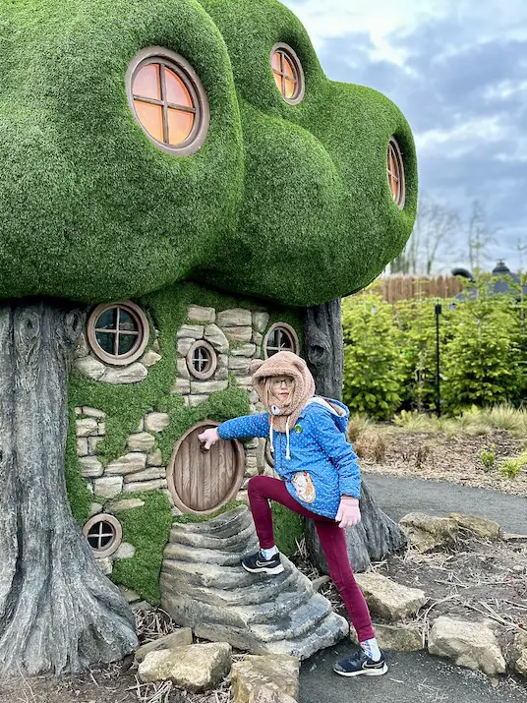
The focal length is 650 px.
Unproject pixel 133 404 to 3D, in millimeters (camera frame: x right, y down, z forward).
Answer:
(-981, 399, 4880)

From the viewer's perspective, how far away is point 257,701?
11.1 feet

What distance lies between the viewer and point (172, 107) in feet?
14.7

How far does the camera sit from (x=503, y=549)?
6.73 m

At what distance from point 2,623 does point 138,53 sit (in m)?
3.78

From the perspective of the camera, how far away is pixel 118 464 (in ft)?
15.8

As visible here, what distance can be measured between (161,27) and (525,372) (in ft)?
36.7

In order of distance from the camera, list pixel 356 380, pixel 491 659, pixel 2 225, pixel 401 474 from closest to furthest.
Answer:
pixel 2 225 → pixel 491 659 → pixel 401 474 → pixel 356 380

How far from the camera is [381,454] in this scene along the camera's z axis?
35.9 ft

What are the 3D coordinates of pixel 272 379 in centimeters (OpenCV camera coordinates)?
(6, 19, 439)

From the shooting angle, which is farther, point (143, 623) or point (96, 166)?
point (143, 623)

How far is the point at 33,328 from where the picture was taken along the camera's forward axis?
14.0ft

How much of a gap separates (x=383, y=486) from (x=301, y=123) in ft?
18.5

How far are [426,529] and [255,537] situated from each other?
8.09 feet

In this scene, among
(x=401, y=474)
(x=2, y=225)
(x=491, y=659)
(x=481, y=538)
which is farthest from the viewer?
(x=401, y=474)

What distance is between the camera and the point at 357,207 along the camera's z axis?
5830 millimetres

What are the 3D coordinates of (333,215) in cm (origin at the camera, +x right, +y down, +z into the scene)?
(59, -115, 555)

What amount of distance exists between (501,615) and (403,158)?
4427 mm

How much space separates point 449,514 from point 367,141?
417cm

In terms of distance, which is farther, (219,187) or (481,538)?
(481,538)

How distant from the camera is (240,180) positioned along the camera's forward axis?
4.83 metres

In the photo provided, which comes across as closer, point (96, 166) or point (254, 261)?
point (96, 166)

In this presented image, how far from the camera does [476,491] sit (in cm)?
932
